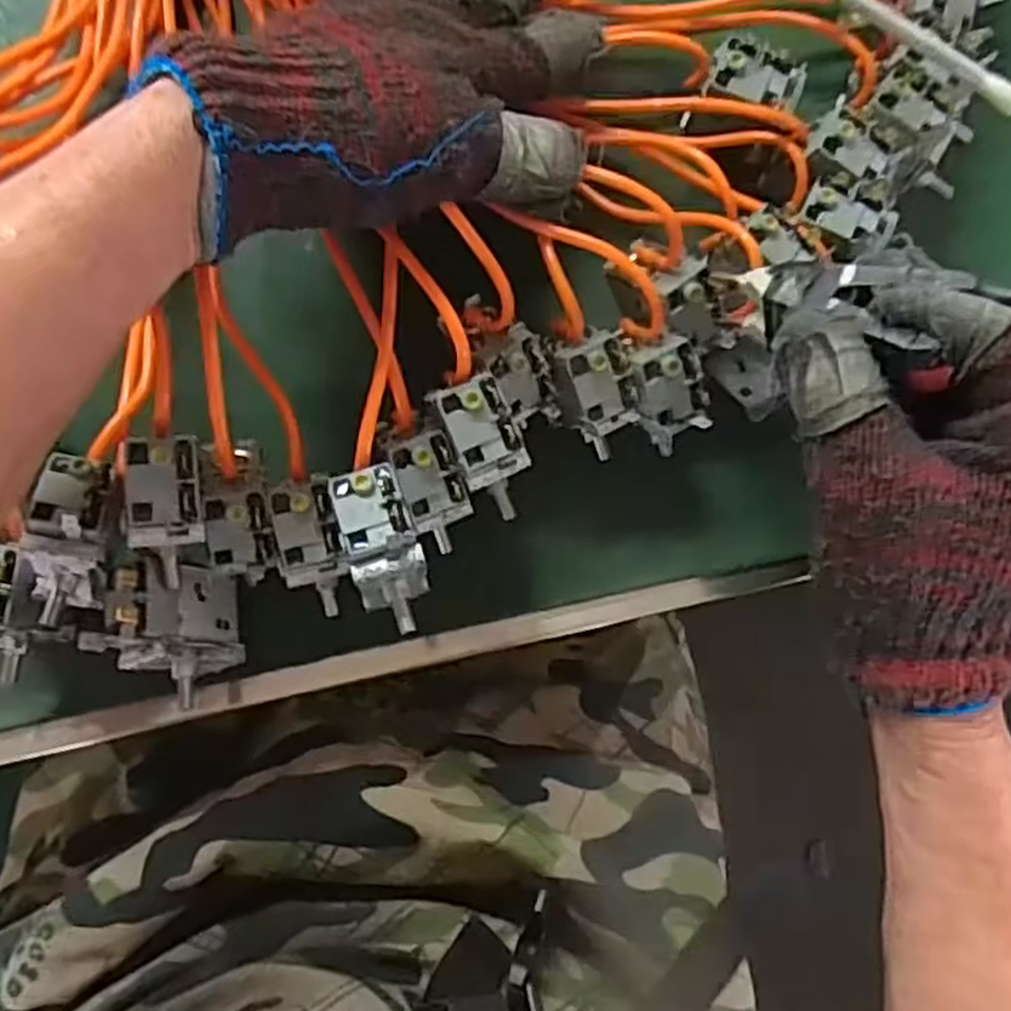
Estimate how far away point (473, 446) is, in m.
0.307
